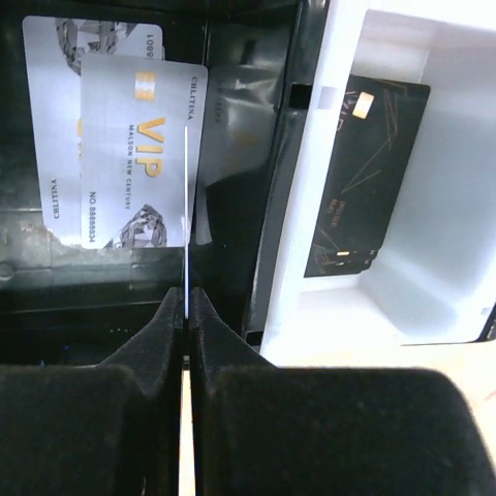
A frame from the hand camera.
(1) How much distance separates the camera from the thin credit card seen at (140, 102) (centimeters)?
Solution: 17.2 cm
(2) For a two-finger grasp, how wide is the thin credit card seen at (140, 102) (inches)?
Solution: 2.0 in
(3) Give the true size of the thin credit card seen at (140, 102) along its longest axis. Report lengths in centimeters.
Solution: 8.3 cm
